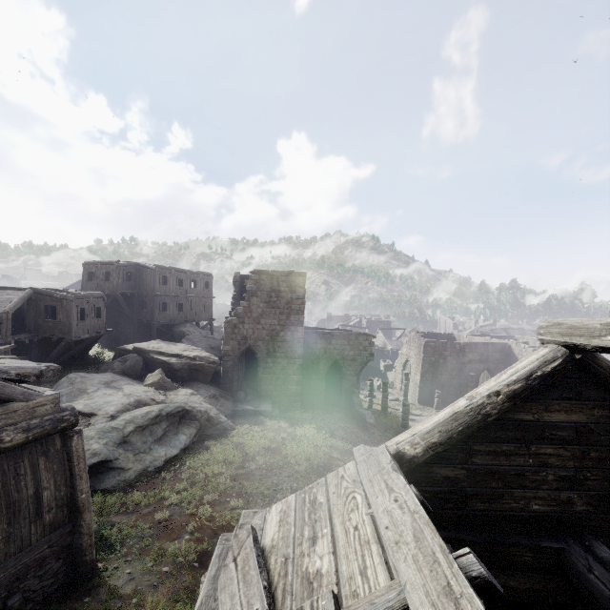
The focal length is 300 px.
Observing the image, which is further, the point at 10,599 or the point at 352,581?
the point at 10,599

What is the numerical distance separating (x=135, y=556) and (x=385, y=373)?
37515mm

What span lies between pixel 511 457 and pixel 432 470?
43.0 inches

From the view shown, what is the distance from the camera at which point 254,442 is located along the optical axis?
15.3 m

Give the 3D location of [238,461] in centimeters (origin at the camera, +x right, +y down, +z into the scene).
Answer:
(-288, 682, 1326)

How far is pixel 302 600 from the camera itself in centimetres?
258

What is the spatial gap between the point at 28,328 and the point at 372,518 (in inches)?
984

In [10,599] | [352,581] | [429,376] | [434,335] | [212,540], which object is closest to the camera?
[352,581]

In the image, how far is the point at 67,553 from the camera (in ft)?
21.7

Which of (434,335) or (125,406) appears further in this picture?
(434,335)

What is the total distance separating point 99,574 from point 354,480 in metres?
7.51

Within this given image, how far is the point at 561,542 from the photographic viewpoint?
3969 mm

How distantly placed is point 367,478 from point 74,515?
7.12 meters

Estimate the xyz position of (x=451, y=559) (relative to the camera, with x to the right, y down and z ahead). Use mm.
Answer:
(1037, 1807, 2162)

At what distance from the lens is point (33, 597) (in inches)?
237

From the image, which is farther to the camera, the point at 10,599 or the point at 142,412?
the point at 142,412

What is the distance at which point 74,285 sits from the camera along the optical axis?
171ft

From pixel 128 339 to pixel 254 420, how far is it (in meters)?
19.1

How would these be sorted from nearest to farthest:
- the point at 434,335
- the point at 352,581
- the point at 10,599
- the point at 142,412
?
the point at 352,581
the point at 10,599
the point at 142,412
the point at 434,335

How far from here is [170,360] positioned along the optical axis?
20766 millimetres

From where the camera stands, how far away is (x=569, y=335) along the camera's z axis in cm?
403

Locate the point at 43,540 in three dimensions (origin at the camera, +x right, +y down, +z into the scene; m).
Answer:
(-5.27, 4.75, 6.14)

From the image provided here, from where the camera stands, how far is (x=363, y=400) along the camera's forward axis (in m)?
32.2
